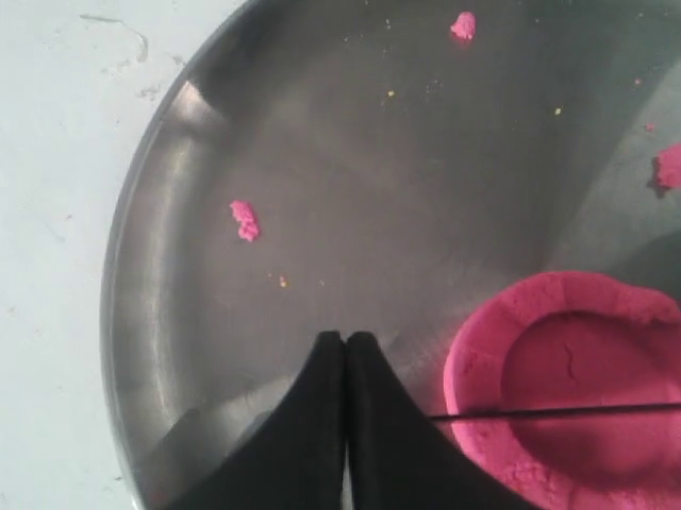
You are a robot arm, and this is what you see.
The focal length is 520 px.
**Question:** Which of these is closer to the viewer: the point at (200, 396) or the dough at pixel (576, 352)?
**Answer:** the dough at pixel (576, 352)

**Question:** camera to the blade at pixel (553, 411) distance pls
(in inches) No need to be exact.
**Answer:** The camera is 5 in from the blade at pixel (553, 411).

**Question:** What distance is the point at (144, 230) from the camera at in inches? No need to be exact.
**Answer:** The depth is 7 in.

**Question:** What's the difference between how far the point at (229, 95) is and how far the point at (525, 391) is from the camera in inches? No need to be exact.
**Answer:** My estimate is 2 in.

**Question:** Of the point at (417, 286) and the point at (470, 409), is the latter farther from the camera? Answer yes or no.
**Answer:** no

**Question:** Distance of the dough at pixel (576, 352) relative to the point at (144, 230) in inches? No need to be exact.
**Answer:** The distance is about 5 in.

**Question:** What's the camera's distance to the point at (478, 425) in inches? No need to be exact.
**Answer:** I'd say 5 in.

